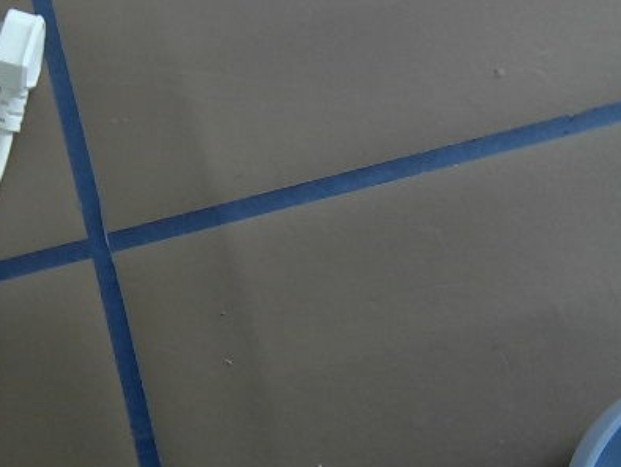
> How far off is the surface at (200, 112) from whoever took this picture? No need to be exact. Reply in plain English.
Looking through the camera, the surface at (200, 112) is about 35 centimetres away.
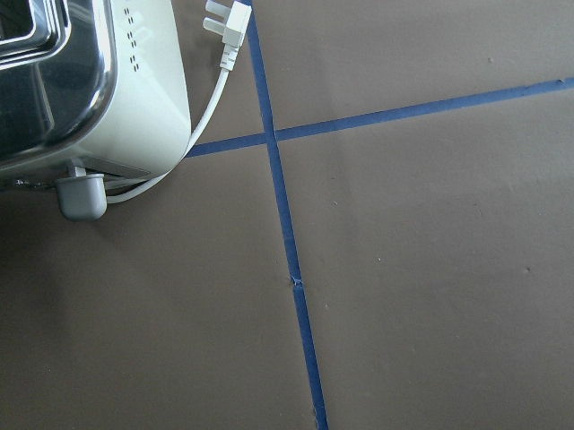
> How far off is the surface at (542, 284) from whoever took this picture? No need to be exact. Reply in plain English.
Looking through the camera, the surface at (542, 284) is about 37 centimetres away.
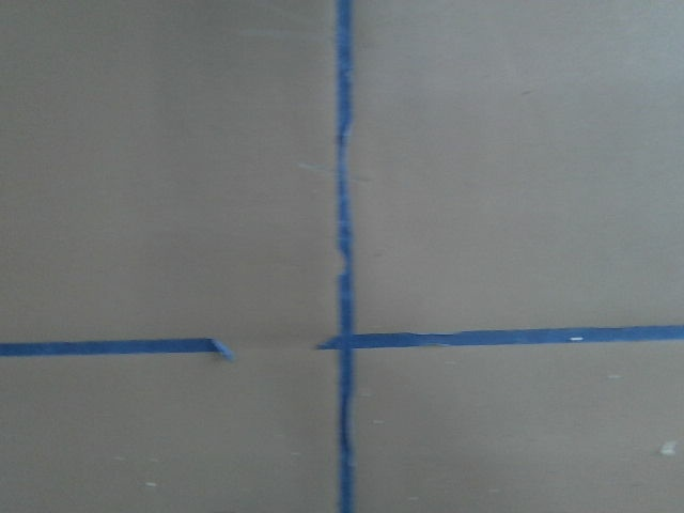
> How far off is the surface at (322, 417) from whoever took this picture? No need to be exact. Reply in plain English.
Looking through the camera, the surface at (322, 417) is about 33 centimetres away.
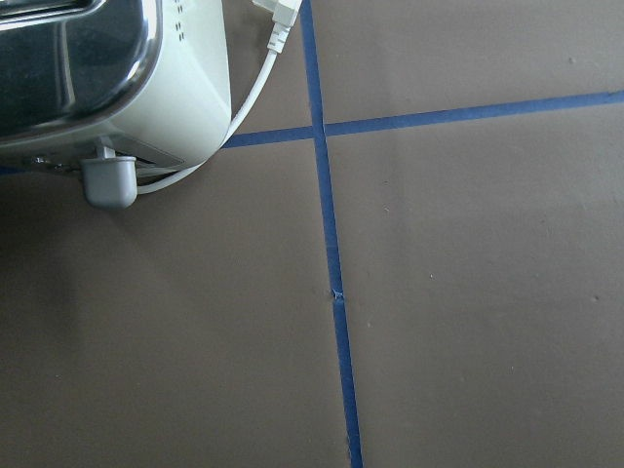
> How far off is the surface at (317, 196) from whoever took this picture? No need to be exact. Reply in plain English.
Looking through the camera, the surface at (317, 196) is about 37 centimetres away.
